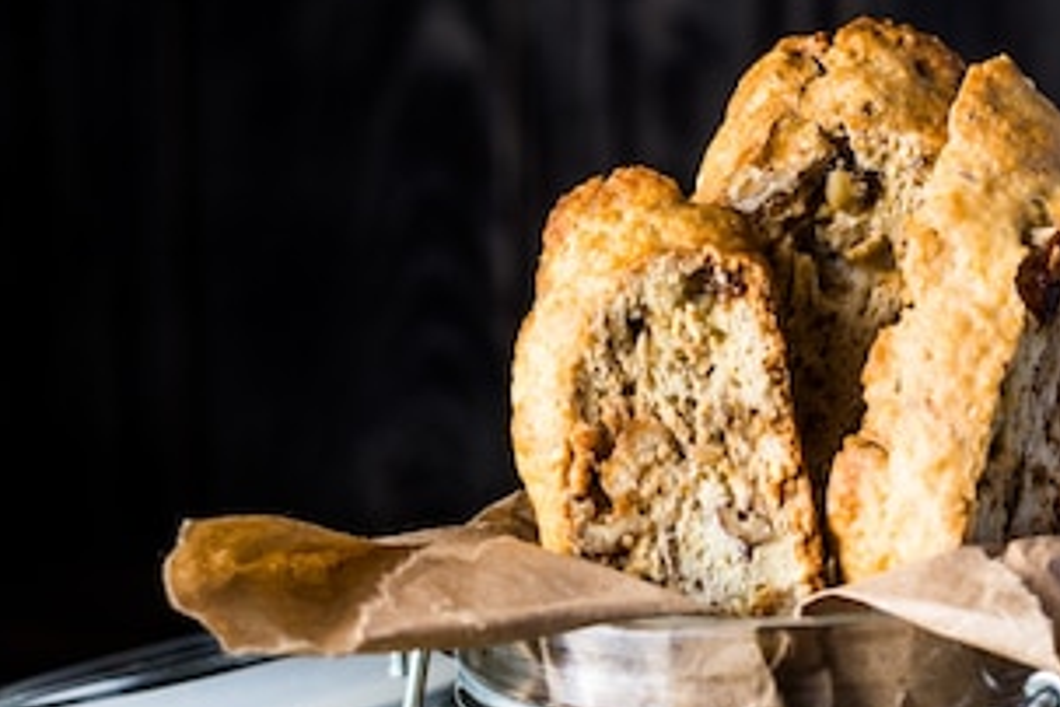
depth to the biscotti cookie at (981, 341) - 629 mm
